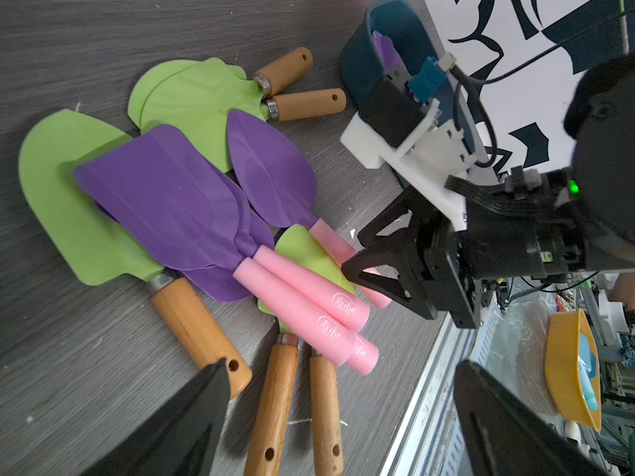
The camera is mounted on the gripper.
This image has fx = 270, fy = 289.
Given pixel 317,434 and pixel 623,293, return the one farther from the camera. pixel 623,293
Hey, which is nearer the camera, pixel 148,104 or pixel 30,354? pixel 30,354
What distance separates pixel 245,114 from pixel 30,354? 191 mm
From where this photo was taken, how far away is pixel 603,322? 951 mm
